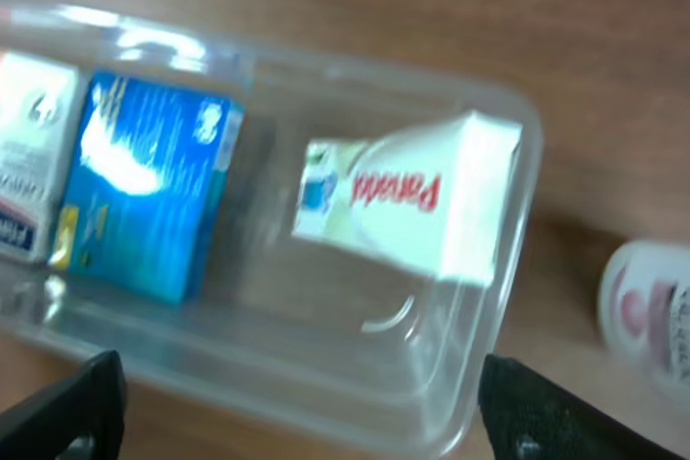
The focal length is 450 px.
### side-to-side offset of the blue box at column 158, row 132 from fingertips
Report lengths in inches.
My estimate is 3.2 inches to the left.

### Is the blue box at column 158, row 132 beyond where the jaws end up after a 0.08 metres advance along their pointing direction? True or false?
true

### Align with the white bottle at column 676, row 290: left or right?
Right, judging by the image.

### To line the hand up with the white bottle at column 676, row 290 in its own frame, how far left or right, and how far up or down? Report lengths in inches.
Move the gripper 5.4 inches to the right and 1.0 inches down.

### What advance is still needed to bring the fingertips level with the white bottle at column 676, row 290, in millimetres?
Estimated 68 millimetres.

